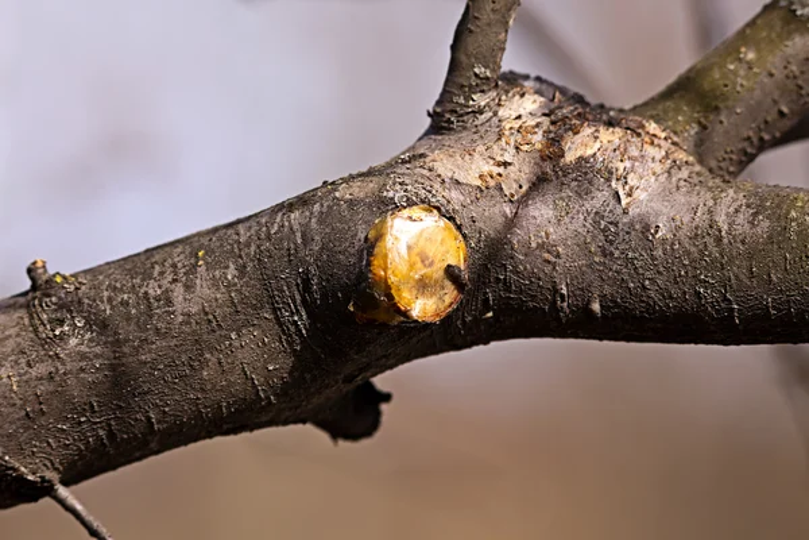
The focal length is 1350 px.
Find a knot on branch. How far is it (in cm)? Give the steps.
Pixel: (353, 413)
Edge pixels: (322, 429), (390, 394)
Apparent size = sqrt((390 - 322)**2 + (429 - 394)**2) = 76 px
Physical size ~ 2.2 cm
Distance from the camera = focal length * physical size / apparent size = 1350 * 2.2 / 76 = 39.1 cm
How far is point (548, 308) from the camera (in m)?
0.314
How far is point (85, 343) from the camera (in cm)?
30.4
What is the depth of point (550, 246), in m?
0.310
